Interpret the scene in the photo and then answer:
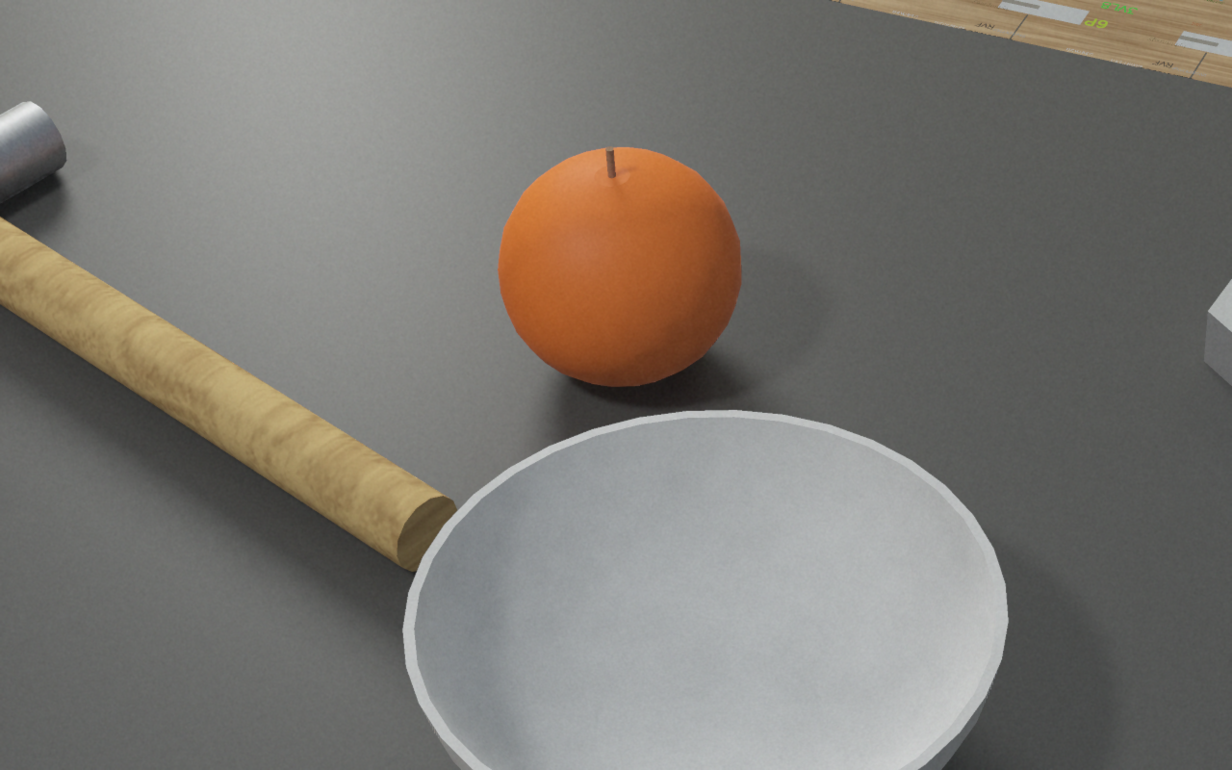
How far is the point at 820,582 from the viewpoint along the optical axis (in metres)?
0.800

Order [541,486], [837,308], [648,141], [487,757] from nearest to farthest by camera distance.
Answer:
[487,757] → [541,486] → [837,308] → [648,141]

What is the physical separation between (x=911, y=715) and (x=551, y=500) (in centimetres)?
12.0

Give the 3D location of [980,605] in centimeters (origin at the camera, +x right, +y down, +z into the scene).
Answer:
(9.8, 5.9, 75.2)

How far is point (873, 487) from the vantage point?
79.1cm

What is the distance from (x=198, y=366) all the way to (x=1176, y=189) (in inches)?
13.22

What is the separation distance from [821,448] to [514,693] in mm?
112

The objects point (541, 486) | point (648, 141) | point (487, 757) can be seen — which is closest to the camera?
point (487, 757)

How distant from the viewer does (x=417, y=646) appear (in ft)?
2.433

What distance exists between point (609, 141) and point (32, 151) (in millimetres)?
204

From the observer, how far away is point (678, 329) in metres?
0.857

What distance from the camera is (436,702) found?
29.12 inches

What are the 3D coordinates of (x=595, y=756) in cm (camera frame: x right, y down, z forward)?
(-0.6, 10.2, 76.8)

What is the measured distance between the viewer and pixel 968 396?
0.878 metres

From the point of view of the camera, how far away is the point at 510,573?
0.791 m

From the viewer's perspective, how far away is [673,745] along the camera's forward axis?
769mm

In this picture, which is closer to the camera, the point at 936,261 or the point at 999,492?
the point at 999,492

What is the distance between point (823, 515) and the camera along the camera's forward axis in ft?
2.628

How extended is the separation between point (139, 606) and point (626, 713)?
15.6cm

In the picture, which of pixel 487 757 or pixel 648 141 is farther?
pixel 648 141

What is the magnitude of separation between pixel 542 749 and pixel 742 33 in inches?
14.53

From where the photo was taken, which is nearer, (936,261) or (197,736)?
(197,736)

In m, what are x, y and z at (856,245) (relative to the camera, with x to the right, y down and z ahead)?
(0.081, -0.047, 0.941)
